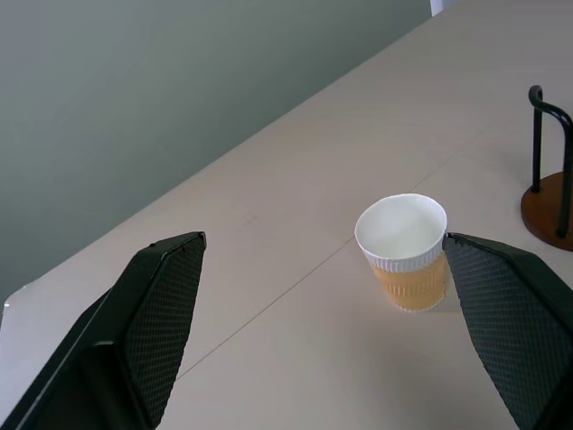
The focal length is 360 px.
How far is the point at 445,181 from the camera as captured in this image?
0.414 m

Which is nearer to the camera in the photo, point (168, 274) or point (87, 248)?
point (168, 274)

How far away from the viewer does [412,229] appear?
306 millimetres

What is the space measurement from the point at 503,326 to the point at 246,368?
31.1cm

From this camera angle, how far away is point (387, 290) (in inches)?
12.42

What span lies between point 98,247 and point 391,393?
61.7 cm

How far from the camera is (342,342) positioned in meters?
0.322

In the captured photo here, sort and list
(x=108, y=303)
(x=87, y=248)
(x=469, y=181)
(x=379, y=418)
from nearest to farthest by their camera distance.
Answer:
1. (x=108, y=303)
2. (x=379, y=418)
3. (x=469, y=181)
4. (x=87, y=248)

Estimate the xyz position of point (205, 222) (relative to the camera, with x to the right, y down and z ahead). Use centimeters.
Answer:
(-13.0, 1.2, 57.4)

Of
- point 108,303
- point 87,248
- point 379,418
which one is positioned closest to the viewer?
point 108,303

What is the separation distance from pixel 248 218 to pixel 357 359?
0.281 m

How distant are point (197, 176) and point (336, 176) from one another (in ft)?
1.090

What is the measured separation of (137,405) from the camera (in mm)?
64

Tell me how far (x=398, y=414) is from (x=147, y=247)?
25.1cm

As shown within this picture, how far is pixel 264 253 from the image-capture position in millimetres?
460

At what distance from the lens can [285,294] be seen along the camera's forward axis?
39.6 centimetres

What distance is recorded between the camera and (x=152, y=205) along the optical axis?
2.376 feet

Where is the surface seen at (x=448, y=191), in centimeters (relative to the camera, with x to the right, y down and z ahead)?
(18.2, -2.6, 39.9)

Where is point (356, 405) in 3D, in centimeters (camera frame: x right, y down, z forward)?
(5.5, 15.0, 27.8)

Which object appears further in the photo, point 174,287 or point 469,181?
point 469,181

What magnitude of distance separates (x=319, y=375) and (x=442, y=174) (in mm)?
270

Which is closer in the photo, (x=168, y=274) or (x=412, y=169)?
(x=168, y=274)

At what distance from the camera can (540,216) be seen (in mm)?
326
